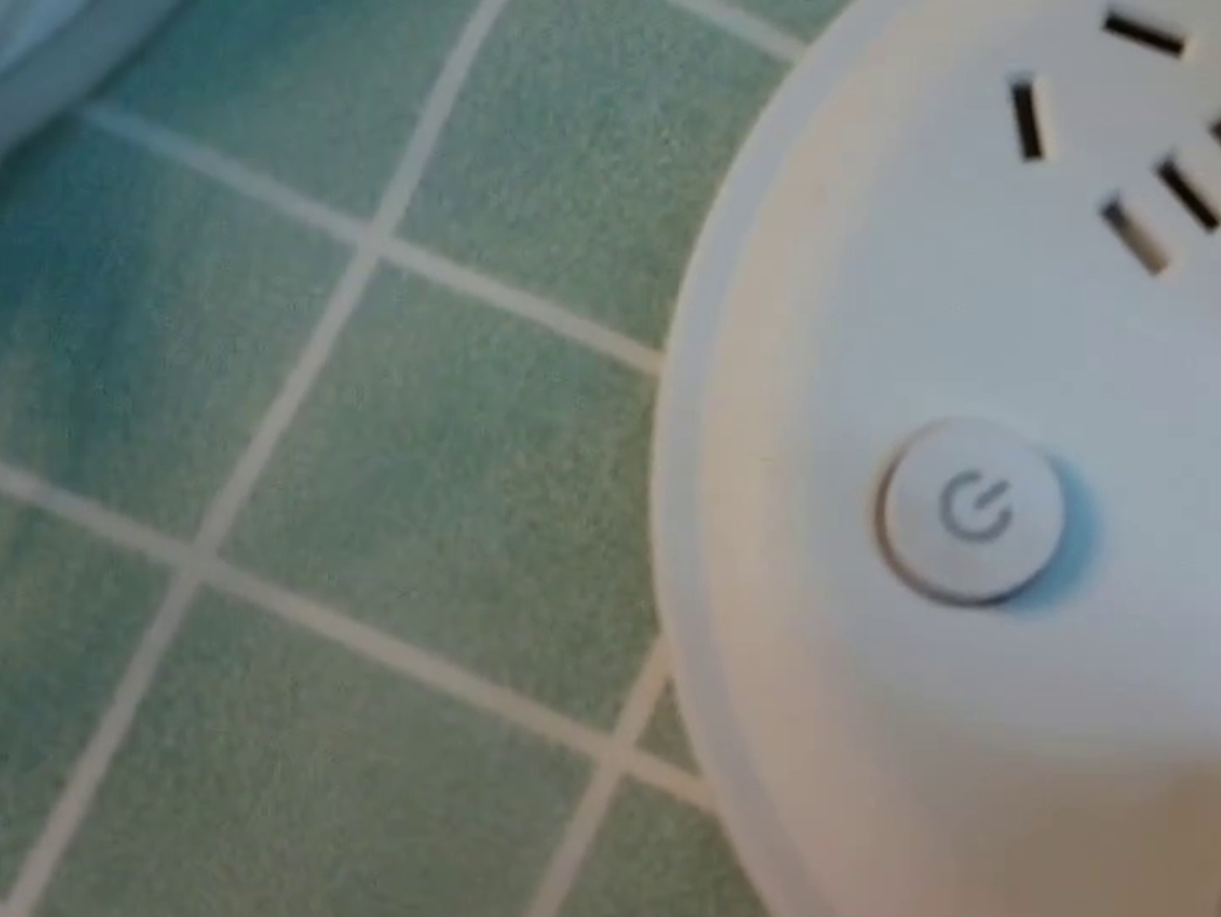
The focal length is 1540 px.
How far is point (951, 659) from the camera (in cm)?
12.6
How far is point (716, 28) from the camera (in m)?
0.167
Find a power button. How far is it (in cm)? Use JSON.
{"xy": [975, 487], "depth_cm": 12.7}
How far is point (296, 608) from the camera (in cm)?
15.6
